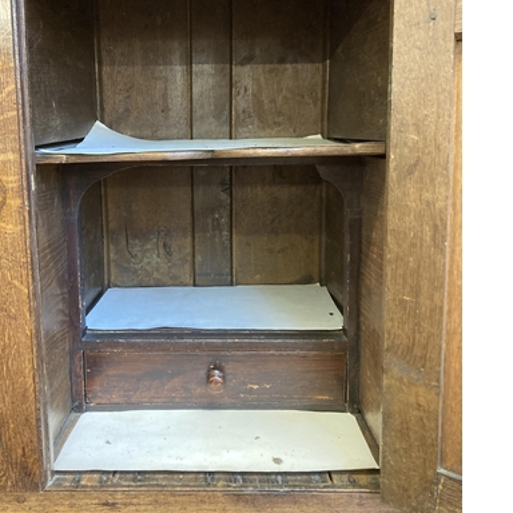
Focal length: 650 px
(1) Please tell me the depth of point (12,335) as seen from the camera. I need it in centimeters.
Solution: 74.8
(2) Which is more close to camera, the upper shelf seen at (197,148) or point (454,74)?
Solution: point (454,74)
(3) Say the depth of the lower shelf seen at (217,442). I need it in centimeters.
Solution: 83.1
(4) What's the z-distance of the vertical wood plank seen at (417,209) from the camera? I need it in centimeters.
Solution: 70.8
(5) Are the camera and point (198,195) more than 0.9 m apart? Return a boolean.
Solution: True
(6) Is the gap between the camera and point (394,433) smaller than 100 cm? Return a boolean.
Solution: True
